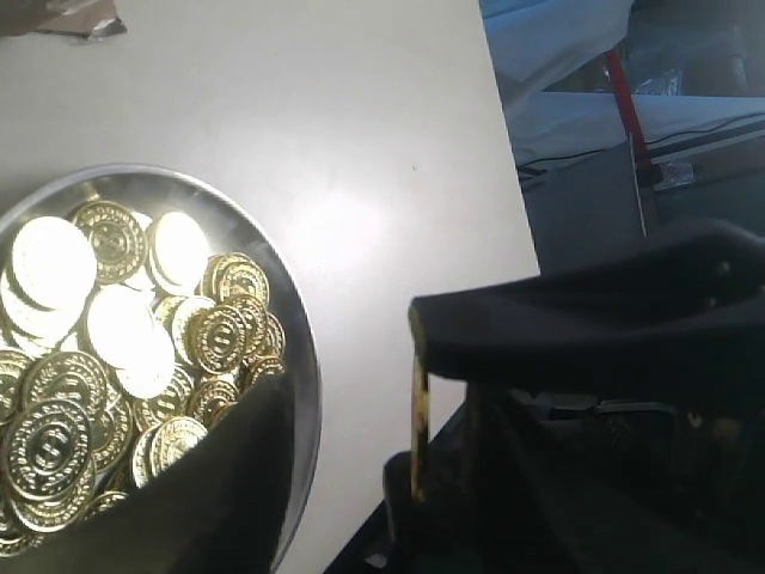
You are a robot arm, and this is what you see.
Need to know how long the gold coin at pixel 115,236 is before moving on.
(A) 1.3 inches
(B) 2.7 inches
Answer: A
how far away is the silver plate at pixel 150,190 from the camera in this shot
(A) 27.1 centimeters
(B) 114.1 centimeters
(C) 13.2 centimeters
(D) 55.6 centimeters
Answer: A
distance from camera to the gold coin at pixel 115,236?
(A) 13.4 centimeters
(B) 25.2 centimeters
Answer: B
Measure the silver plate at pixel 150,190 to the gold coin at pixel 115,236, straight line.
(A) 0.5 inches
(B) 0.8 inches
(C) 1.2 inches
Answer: C
